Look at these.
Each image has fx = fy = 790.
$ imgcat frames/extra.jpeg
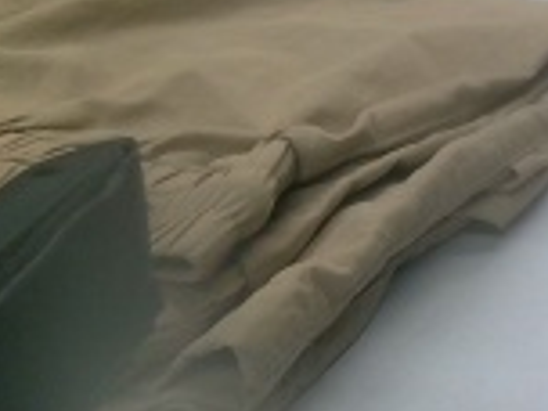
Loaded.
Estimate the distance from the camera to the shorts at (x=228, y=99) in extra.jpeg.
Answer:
Approx. 28.6 centimetres
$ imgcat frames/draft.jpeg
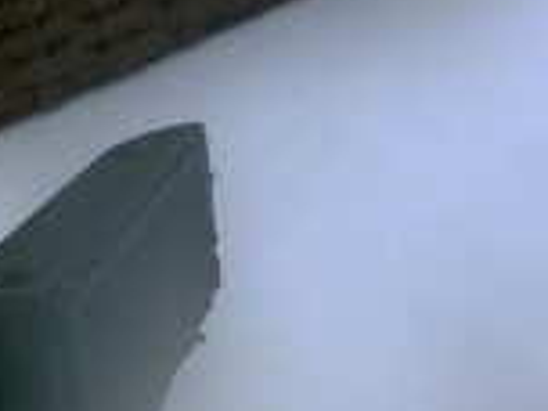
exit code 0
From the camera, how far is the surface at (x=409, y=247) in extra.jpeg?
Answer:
Approx. 22.0 centimetres
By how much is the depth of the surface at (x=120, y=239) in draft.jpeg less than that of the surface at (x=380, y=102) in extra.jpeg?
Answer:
17.9 centimetres
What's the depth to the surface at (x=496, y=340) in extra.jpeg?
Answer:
Approx. 20.3 centimetres
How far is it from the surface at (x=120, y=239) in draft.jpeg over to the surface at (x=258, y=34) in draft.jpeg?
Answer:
Approx. 24.3 centimetres
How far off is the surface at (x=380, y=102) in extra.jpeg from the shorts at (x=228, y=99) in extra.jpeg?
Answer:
Approx. 5.8 centimetres
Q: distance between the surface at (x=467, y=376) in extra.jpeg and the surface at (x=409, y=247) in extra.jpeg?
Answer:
Approx. 4.1 centimetres
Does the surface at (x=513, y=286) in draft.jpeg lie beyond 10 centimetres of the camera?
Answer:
Yep
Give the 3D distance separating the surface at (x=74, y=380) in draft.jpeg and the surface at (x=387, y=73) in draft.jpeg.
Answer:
Approx. 22.2 centimetres
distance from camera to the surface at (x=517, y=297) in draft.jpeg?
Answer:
Approx. 20.5 centimetres
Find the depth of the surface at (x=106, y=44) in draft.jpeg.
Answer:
Approx. 29.4 centimetres
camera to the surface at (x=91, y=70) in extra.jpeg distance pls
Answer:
Approx. 31.5 centimetres
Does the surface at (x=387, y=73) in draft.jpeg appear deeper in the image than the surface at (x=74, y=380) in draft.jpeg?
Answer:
Yep
